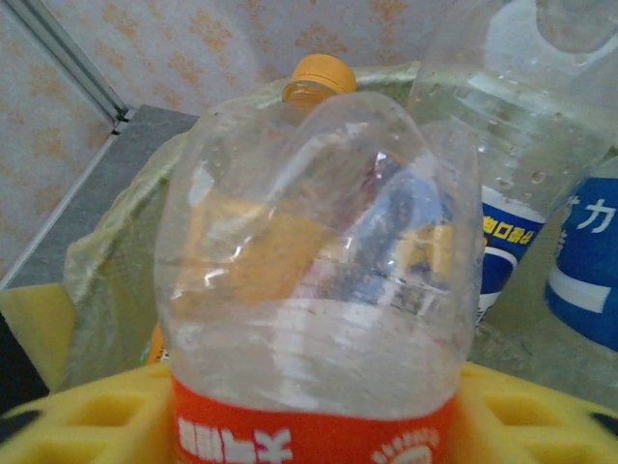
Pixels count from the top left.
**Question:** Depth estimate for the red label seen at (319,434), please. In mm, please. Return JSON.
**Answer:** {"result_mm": 56}

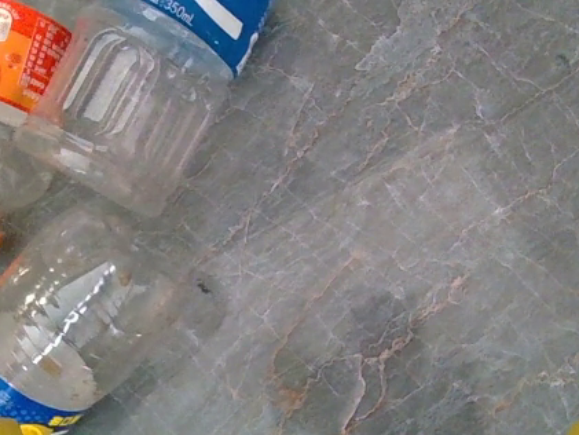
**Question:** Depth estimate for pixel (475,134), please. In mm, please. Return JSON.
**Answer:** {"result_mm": 234}

